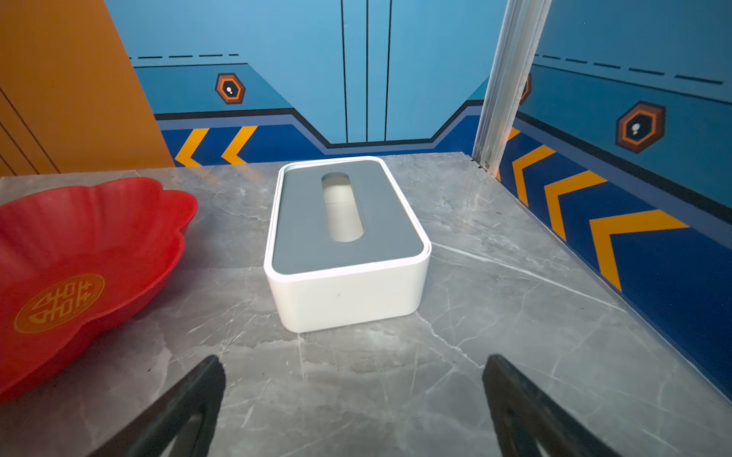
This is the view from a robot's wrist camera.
(1) Measured side to side, is the white box larger than 200 mm? Answer yes or no.
Solution: no
(2) Of the two, the white box and the red dish, which one is farther back?
Solution: the red dish
